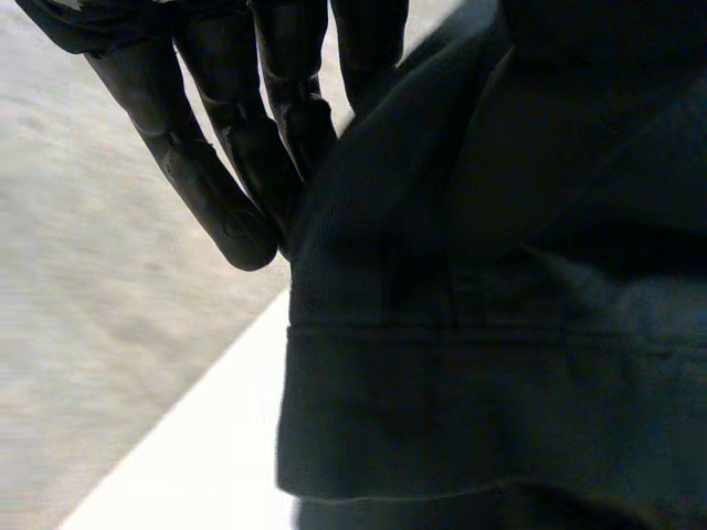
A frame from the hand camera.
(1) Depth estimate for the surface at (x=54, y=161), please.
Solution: 472 millimeters
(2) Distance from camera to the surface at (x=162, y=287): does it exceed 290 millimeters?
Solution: Yep
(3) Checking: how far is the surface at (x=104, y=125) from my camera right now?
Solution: 508 millimeters
